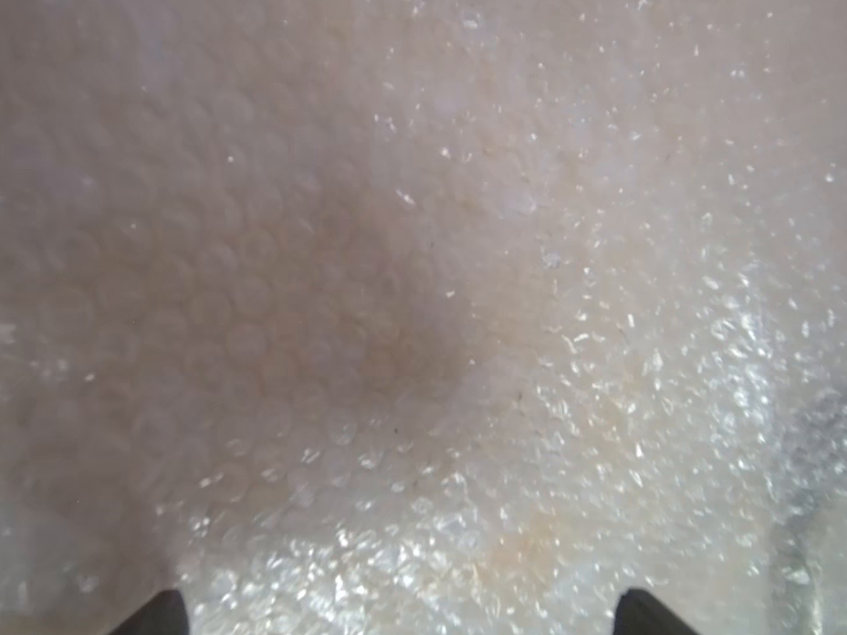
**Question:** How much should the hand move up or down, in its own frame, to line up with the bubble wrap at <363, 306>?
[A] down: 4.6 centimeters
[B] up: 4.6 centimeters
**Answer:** [B]

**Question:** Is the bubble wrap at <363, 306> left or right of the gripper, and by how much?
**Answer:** left: 0.9 centimeters

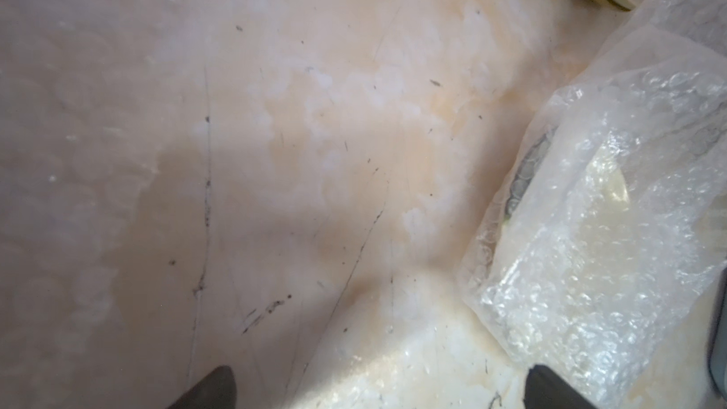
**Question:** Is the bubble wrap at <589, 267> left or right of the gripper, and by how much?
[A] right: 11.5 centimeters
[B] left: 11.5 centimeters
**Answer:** [A]

